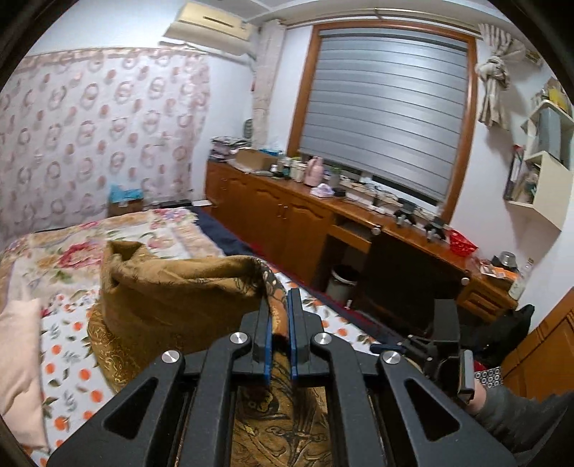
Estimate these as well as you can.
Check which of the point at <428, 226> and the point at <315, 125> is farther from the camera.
the point at <315, 125>

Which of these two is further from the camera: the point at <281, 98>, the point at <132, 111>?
the point at <281, 98>

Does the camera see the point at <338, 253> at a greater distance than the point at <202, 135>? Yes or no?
no

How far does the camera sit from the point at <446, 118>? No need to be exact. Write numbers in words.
one hundred three centimetres

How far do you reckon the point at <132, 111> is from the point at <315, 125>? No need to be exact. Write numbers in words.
one hundred sixty-five centimetres

